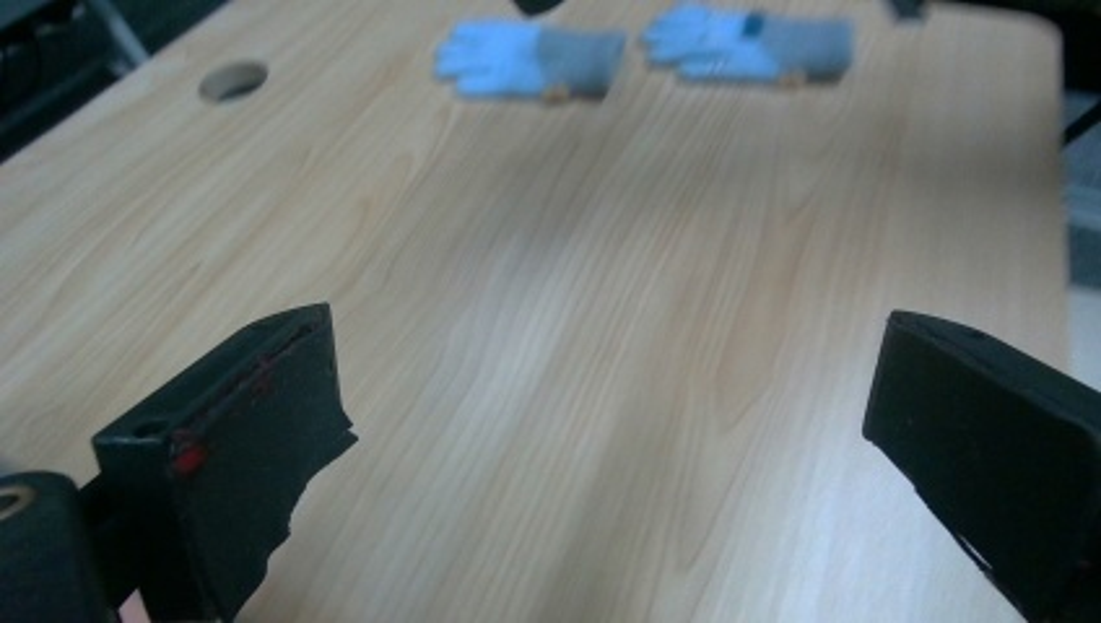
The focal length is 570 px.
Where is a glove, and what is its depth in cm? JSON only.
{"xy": [507, 58], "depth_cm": 38.0}
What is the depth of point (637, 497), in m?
0.220
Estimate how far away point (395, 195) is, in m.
0.324
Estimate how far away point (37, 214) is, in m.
0.338
